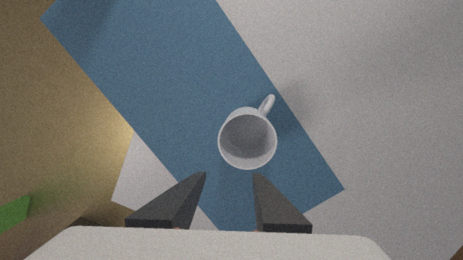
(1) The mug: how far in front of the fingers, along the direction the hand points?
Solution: 20.5 cm
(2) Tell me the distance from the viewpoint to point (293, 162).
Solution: 37.7 cm
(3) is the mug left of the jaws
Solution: Nope
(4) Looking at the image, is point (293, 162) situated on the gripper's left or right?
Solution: Right
